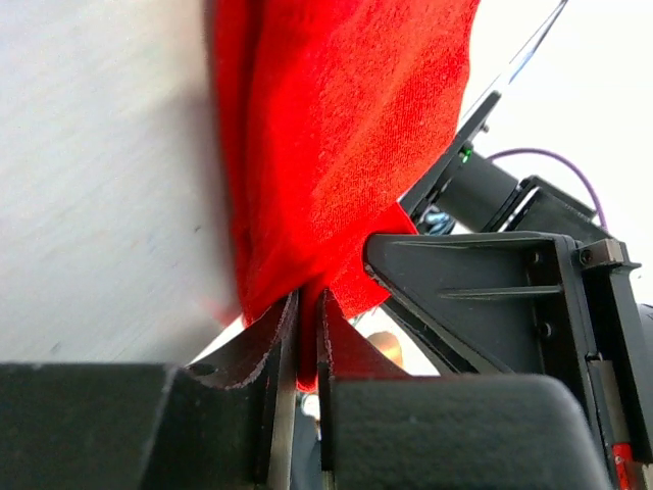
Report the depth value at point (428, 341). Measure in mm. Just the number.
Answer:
177
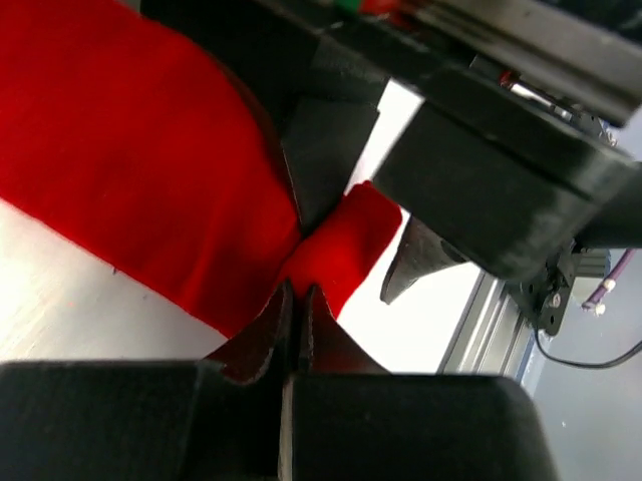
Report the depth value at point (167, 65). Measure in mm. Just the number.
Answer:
138
